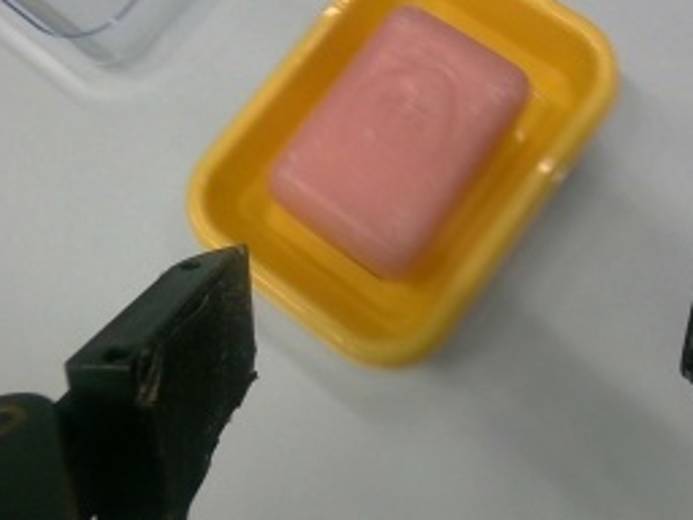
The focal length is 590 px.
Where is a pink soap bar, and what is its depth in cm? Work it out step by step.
Location: (388, 147)
Opposite edges: (326, 239), (466, 37)
Apparent size = √((466 - 326)² + (239 - 37)²) = 246 px
True size ≈ 7.6 cm
Depth = focal length · true size / apparent size = 590 · 7.6 / 246 = 18.2 cm
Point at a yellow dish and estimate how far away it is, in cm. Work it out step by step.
Location: (385, 320)
Opposite edges: (287, 57), (523, 230)
Apparent size = √((523 - 287)² + (230 - 57)²) = 293 px
True size ≈ 9.4 cm
Depth = focal length · true size / apparent size = 590 · 9.4 / 293 = 18.9 cm
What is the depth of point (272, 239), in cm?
19.2
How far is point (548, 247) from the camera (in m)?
0.208
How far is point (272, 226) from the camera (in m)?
0.194
